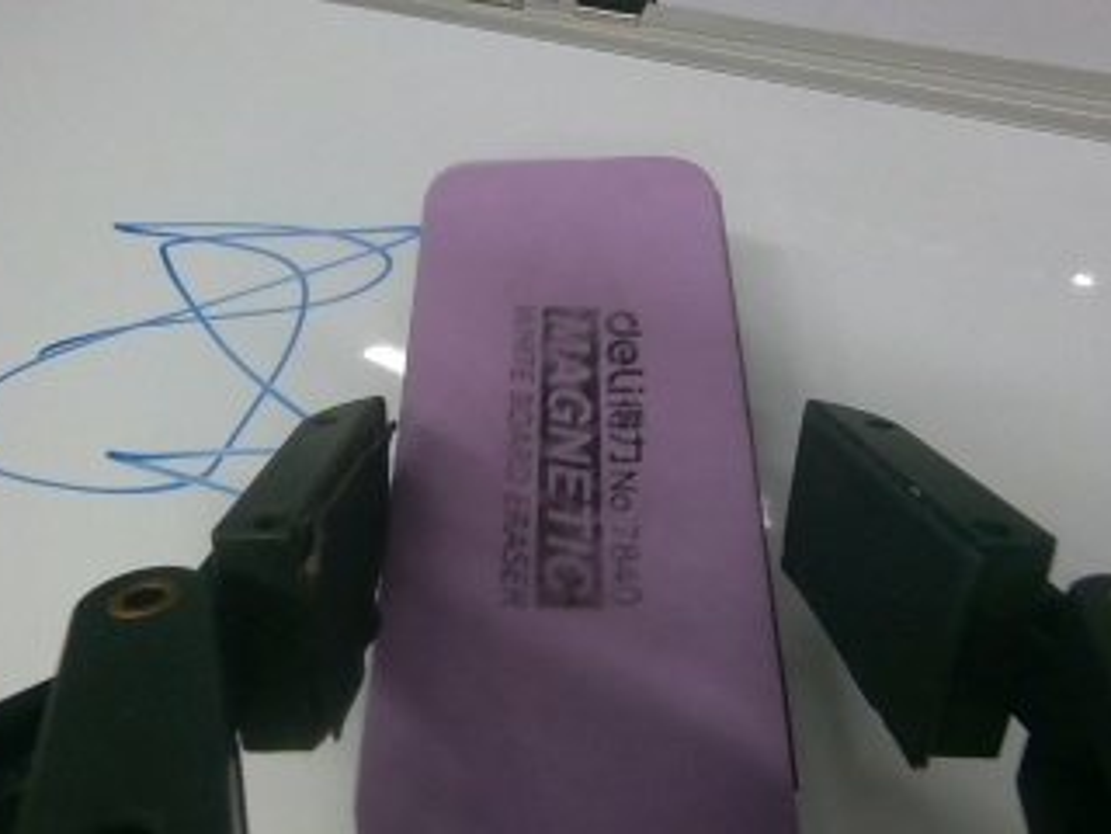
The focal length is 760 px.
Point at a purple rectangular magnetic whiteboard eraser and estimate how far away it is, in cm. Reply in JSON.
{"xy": [574, 714], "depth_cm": 7.7}
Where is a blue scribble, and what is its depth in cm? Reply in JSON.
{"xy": [255, 238], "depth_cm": 18.1}
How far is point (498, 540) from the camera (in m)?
0.09
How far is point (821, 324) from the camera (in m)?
0.14
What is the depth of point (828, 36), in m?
0.18
